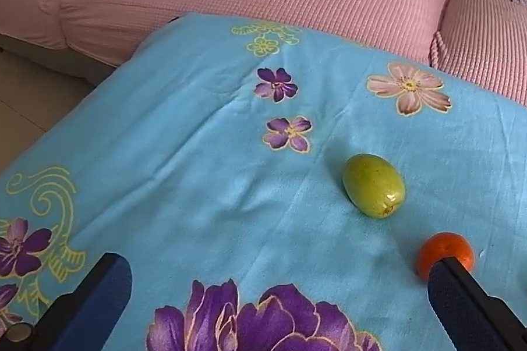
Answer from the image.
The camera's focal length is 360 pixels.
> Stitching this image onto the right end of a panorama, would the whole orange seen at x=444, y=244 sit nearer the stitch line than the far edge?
no
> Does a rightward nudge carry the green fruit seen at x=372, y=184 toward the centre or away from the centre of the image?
away from the centre
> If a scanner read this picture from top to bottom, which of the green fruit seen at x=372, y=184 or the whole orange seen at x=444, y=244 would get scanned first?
the green fruit
